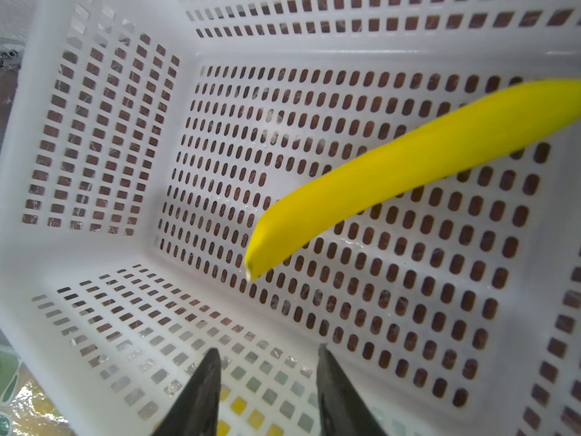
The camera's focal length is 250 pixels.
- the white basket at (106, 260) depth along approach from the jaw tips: 11.2 centimeters.
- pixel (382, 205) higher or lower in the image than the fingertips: Higher.
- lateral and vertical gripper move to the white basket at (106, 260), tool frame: Left: 14.1 centimeters, down: 3.7 centimeters.
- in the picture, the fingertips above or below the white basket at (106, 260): Below.
